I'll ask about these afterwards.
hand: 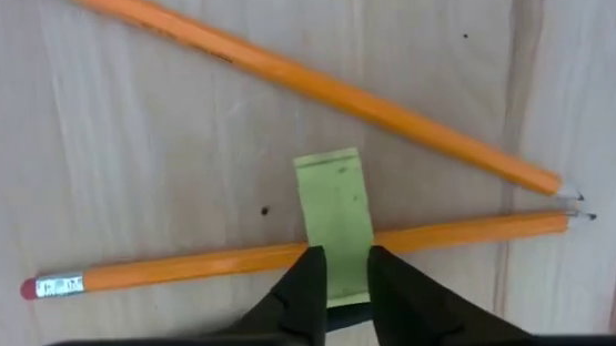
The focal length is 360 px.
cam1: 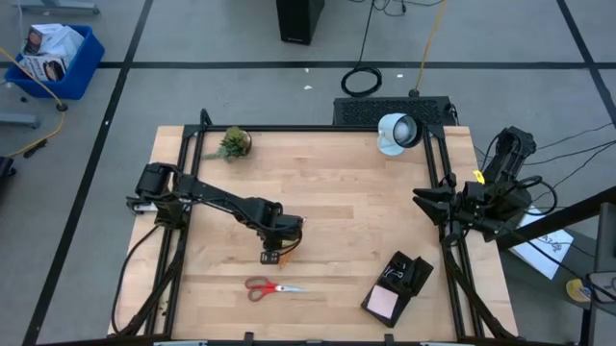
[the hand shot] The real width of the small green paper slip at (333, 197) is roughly 1.9 centimeters.
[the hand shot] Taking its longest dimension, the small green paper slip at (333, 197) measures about 4.6 centimeters.
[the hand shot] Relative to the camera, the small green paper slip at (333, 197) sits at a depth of 10.5 centimeters.
